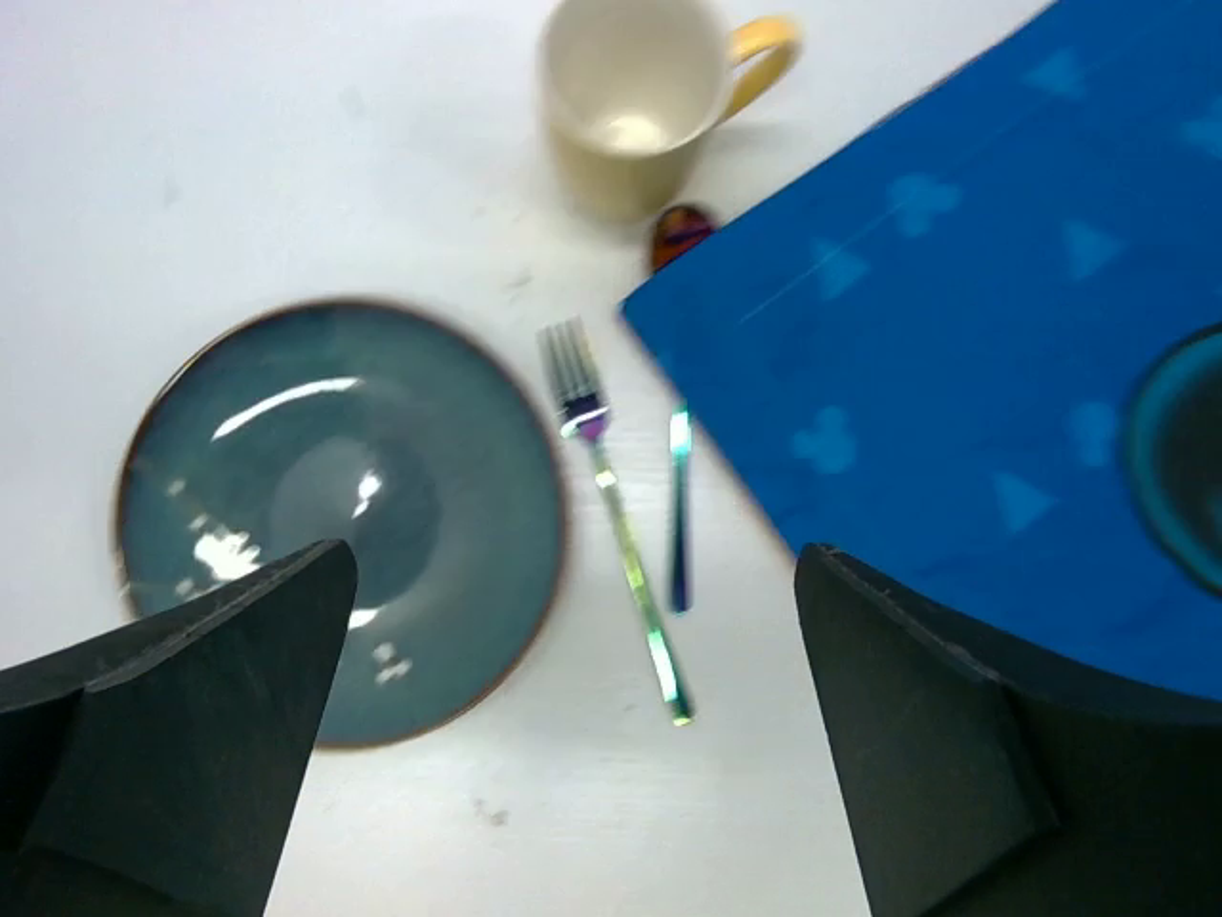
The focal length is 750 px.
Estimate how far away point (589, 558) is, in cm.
38.1
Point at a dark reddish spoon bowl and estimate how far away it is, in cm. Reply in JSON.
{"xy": [678, 232], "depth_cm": 37.3}
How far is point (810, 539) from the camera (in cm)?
38.1
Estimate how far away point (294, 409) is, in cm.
36.9
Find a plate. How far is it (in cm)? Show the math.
Pixel: (344, 516)
Edge pixels: (168, 383), (532, 639)
Size in pixels = sqrt((532 - 168)^2 + (639 - 383)^2) = 445 px
Real size: about 21.2 cm
Distance = focal length * real size / size in pixels = 750 * 21.2 / 445 = 35.7 cm
